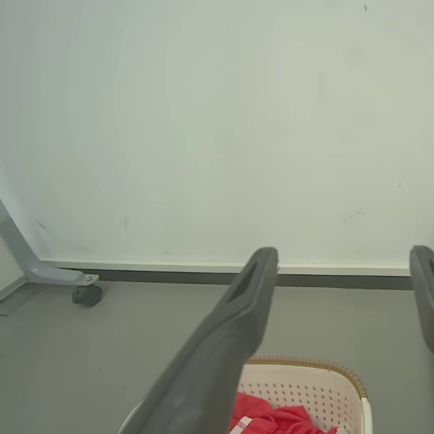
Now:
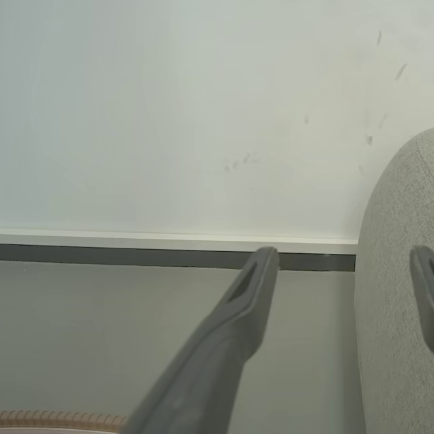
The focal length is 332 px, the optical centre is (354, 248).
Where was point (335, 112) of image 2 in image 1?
[419, 179]
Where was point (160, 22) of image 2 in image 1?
[313, 136]
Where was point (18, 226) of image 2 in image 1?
[207, 260]
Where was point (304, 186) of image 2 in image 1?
[397, 228]
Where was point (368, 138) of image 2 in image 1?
out of view
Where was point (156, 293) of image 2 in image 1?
[297, 304]
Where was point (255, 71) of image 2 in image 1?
[368, 159]
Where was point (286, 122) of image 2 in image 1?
[387, 187]
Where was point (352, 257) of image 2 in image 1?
hidden
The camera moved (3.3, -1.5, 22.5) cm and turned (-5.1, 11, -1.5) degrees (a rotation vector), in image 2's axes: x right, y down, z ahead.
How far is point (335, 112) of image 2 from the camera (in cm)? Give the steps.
Match in image 1: (419, 179)
Lens distortion: small
Without the rotation = (419, 179) rotated by (5.1, -11, 1.5) degrees = (357, 150)
Parallax in y = 150 - 112 = 38 px
Pixels from centre = 150 - 248 = -98 px
Depth = (focal length * move down - pixels from centre * move ahead) / parallax = (332 * (-1.5) - (-98) * 22.5) / 38 = (-498 - (-2205)) / 38 = 1707 / 38 = 44.9 cm
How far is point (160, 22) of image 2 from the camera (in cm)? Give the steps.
Match in image 1: (313, 136)
Lens distortion: too large to triangulate
Estimated depth ~ 37.4 cm
